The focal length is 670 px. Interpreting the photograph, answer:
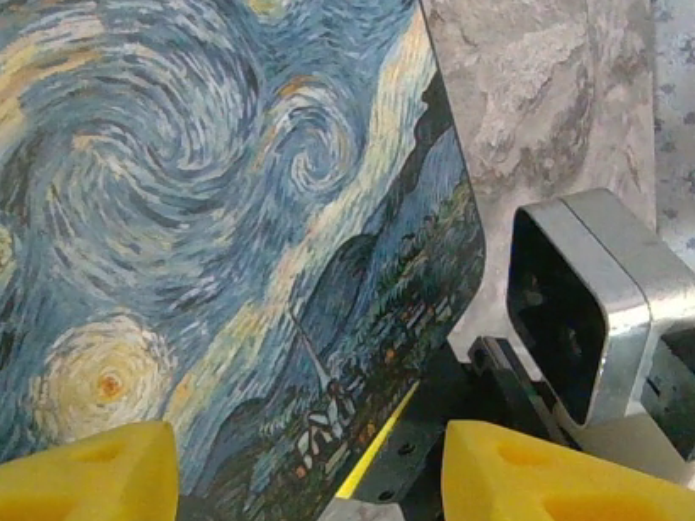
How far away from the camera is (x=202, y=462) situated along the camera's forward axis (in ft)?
0.392

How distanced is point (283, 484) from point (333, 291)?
0.040m

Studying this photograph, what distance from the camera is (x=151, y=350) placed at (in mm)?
108

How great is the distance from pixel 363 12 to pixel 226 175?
53 mm

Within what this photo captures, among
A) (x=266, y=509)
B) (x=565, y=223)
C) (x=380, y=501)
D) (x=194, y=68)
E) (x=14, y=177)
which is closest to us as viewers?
(x=14, y=177)

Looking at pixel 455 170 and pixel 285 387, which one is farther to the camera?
pixel 455 170

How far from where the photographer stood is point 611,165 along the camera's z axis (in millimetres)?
487

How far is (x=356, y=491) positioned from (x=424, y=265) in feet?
0.292

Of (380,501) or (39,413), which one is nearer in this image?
(39,413)

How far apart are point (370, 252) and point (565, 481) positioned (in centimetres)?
8.3

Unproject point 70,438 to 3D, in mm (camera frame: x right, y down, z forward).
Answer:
(-42, 27, 99)

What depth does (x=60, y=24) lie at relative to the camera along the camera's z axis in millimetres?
89

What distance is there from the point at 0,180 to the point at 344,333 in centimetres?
8.1

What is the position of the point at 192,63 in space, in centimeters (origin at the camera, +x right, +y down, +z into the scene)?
(-2.6, -3.3, 10.8)

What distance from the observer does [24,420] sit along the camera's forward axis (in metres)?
0.093

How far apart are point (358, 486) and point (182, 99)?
0.494ft

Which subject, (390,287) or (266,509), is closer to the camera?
(266,509)

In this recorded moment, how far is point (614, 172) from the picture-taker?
1.621 ft

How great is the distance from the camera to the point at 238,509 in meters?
0.128

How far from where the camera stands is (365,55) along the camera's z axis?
14.3 cm

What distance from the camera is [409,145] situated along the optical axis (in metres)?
0.159

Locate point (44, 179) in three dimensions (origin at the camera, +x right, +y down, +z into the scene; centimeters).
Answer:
(-4.3, -1.1, 9.1)

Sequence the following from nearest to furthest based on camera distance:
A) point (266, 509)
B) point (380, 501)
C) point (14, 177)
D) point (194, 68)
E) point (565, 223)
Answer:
point (14, 177) → point (194, 68) → point (266, 509) → point (565, 223) → point (380, 501)
